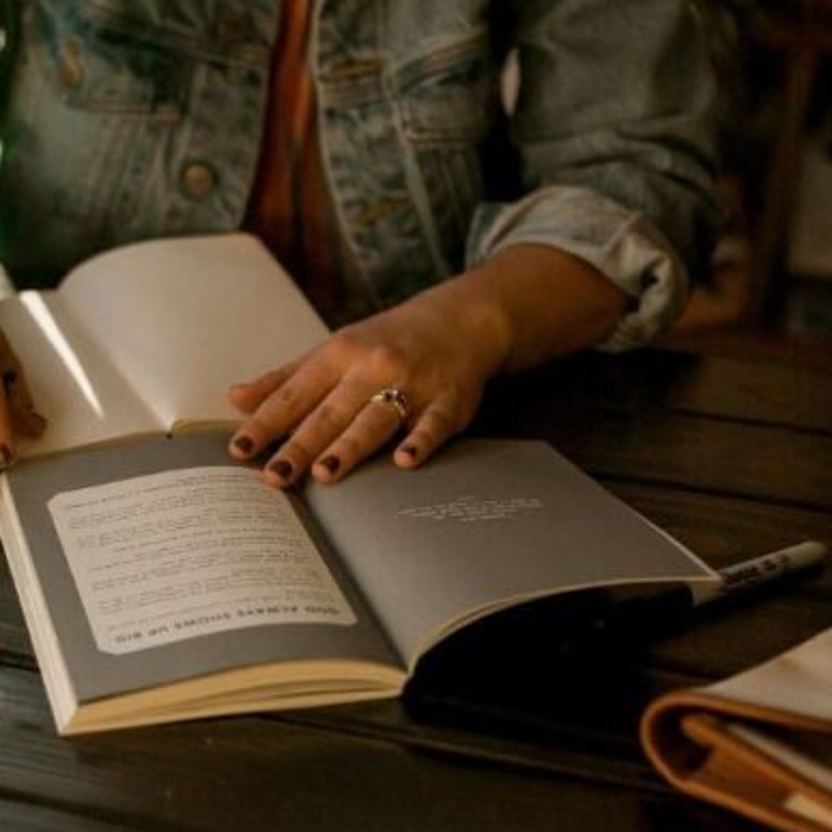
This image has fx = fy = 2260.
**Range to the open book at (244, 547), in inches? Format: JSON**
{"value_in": 38.4}

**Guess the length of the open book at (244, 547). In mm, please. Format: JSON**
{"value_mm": 308}

